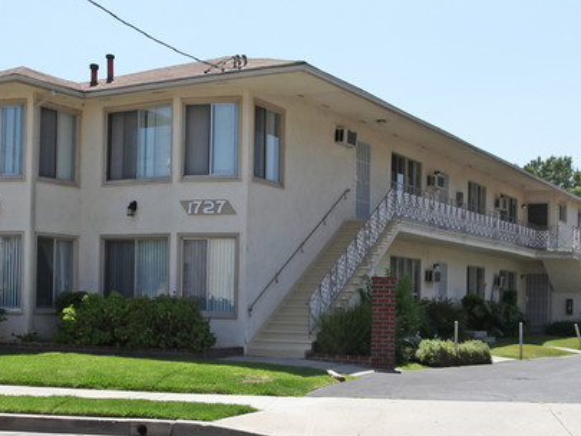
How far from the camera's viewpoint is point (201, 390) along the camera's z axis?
1587cm

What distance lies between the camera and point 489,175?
40.2 metres

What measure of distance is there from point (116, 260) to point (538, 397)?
436 inches

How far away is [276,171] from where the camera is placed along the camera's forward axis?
23.8m

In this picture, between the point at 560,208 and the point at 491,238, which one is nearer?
the point at 491,238

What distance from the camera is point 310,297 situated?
23163 millimetres

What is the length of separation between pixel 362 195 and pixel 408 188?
142 inches

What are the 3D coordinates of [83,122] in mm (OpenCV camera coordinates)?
(-4889, -2256, 24541)

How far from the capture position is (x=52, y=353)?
66.5 ft

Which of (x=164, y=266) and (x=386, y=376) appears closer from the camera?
(x=386, y=376)

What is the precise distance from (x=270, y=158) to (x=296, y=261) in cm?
269

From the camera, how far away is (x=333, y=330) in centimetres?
2199

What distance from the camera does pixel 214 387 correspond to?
16.0m

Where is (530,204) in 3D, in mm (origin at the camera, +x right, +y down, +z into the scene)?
(10679, -616, 47472)

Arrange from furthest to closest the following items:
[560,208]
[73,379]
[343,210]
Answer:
[560,208] → [343,210] → [73,379]

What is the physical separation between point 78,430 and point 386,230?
1426 cm

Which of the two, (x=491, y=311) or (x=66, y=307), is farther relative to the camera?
(x=491, y=311)

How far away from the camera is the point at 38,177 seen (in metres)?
23.2

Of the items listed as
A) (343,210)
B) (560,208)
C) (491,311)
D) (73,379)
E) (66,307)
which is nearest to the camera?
(73,379)

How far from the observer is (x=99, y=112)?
24310mm

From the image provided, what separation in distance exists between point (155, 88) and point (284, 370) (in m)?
7.20

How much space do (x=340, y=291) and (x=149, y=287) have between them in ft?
14.2

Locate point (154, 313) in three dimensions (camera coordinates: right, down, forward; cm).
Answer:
(-280, 195, 2138)
